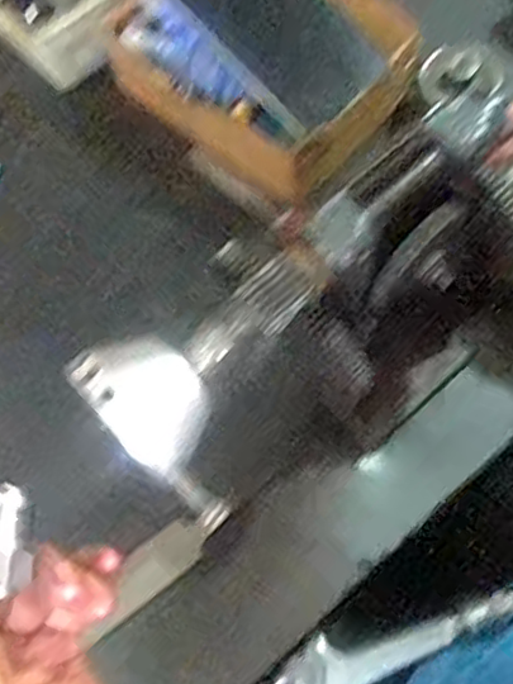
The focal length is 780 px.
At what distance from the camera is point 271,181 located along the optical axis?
1.593ft

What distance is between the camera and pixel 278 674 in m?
0.493

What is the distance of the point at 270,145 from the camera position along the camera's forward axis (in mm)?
477

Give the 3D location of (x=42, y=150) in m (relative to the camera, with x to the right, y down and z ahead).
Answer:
(-0.139, -0.124, 0.517)

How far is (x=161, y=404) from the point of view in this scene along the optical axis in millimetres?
257

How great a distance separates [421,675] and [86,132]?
40.9 centimetres

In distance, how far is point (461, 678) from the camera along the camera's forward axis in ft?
1.555

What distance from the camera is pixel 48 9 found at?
55.4cm

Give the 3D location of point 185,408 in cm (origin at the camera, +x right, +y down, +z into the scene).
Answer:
(-2.3, 2.2, 26.1)

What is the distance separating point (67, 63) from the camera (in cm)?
51.9

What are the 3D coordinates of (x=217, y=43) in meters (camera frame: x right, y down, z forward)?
(-0.023, -0.179, 0.477)

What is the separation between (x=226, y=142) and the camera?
48.9cm

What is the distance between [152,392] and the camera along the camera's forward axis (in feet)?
0.840
